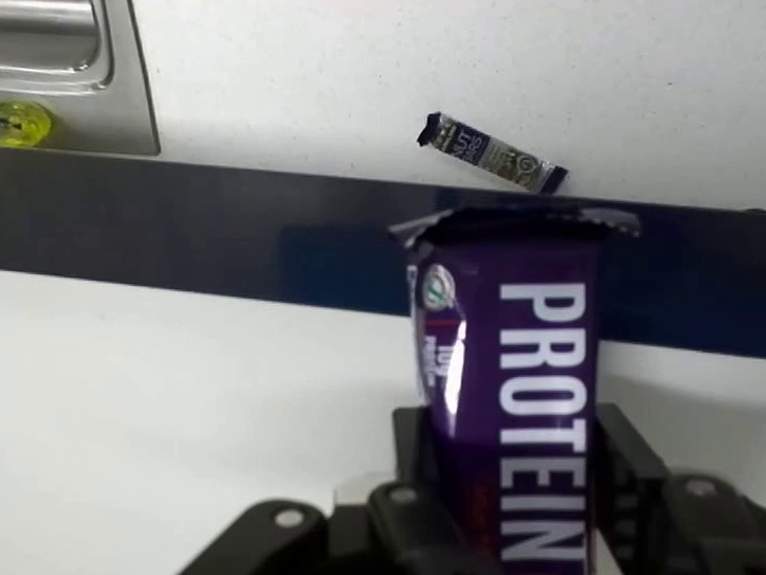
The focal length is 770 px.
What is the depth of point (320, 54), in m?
0.82
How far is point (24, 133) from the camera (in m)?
0.91
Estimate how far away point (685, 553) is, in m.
0.11
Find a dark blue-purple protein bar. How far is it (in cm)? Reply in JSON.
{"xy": [512, 348], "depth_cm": 14.6}
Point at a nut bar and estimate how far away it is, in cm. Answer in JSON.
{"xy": [492, 151], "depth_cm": 84.6}
